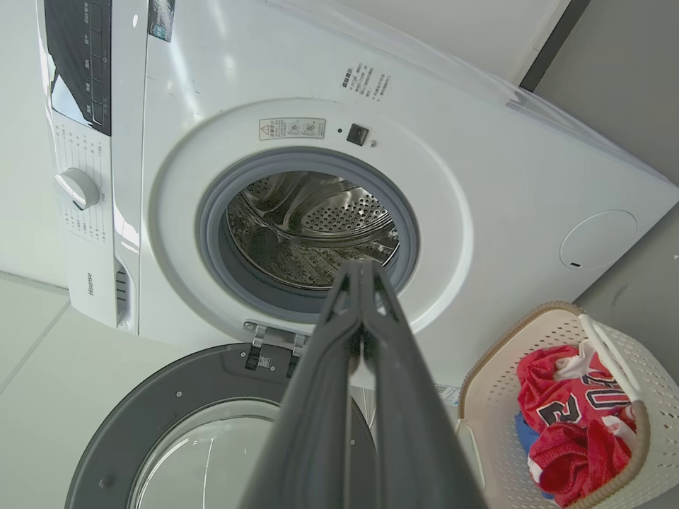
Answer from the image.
the depth at the drum in millimetres?
985
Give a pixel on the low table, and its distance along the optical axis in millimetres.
Not in the image
Using depth, how far is the door located at 189,417 from the spot at 501,283 in millimetres?
541
How far into the scene is the spot at 436,37, counting from the camera in millimetres?
866
Report the depth value at the spot at 223,249. I need it in millimetres.
576
